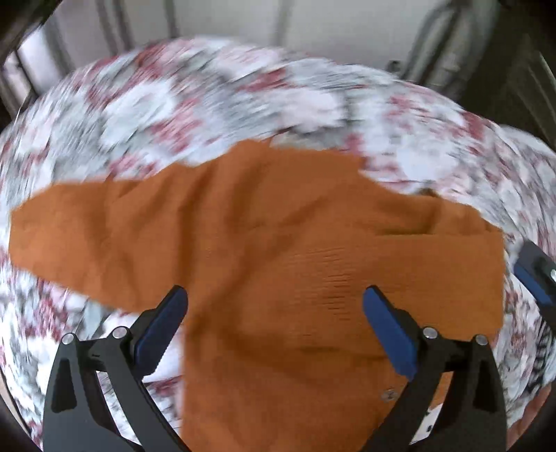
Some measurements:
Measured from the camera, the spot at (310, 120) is 17.1 centimetres away.
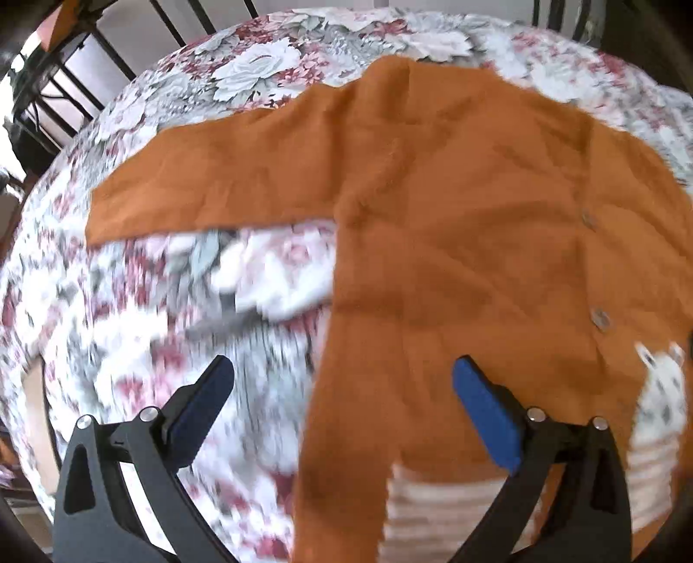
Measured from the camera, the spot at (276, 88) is 21.0 centimetres away.
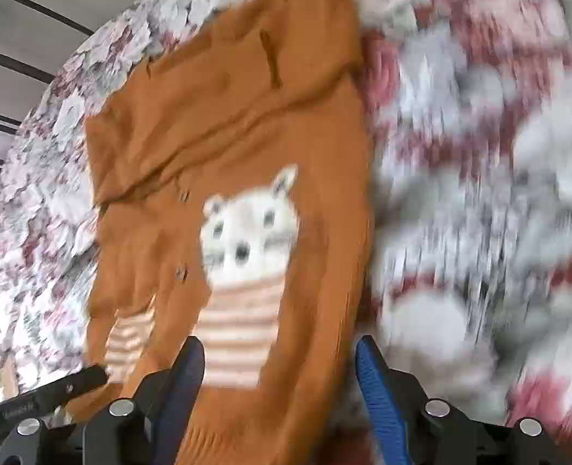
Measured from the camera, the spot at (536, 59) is 12.4 centimetres away.
